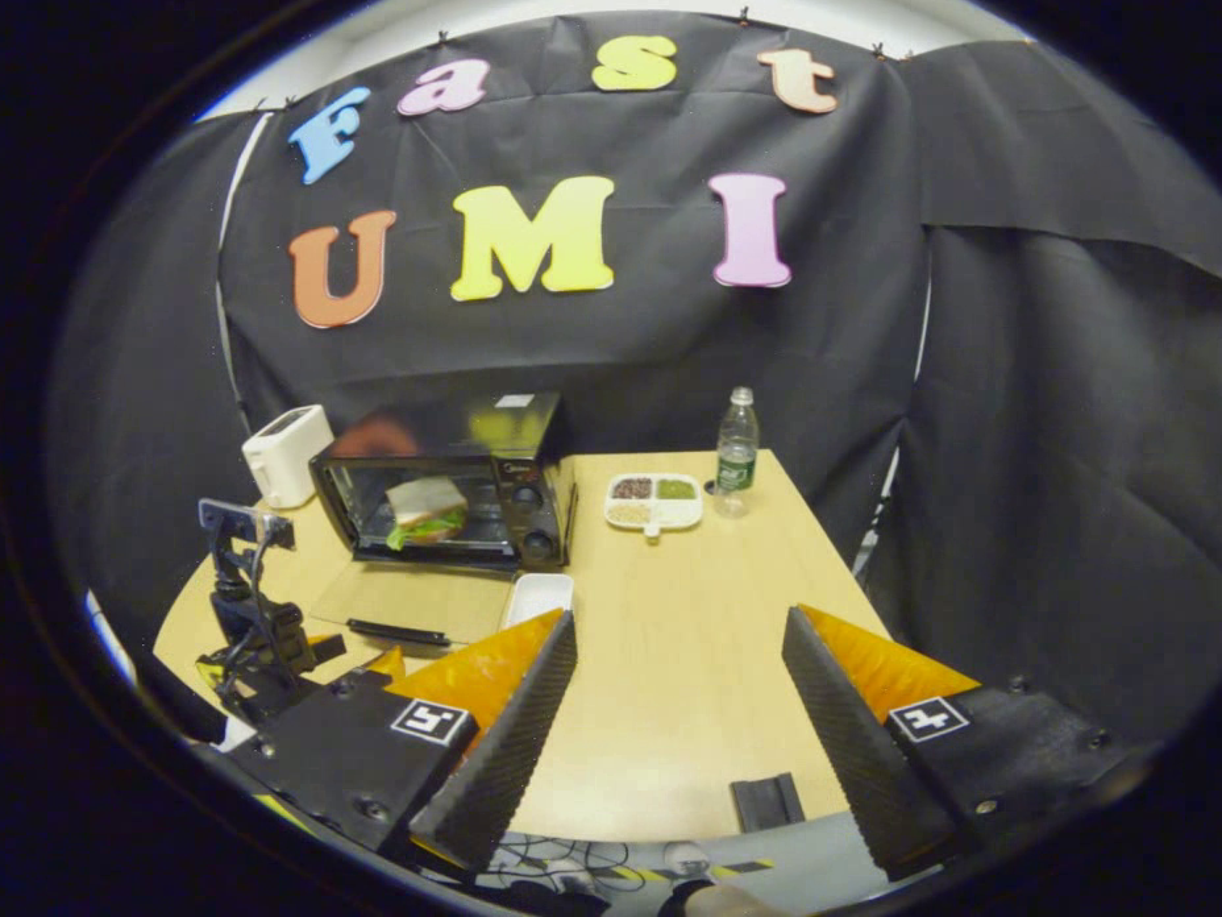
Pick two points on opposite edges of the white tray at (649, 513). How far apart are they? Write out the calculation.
Real size: about 15.7 cm
Edges: (605, 505), (702, 505)
Apparent size = 702 - 605 = 97 px
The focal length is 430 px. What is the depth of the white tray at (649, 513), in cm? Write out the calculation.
Depth = focal length * real size / apparent size = 430 * 15.7 / 97 = 69.6 cm
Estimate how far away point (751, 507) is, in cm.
69.2
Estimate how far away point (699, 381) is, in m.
0.887
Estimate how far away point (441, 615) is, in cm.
44.8
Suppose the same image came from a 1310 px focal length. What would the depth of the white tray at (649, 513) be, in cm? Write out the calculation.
Depth = focal length * real size / apparent size = 1310 * 15.7 / 97 = 212.0 cm
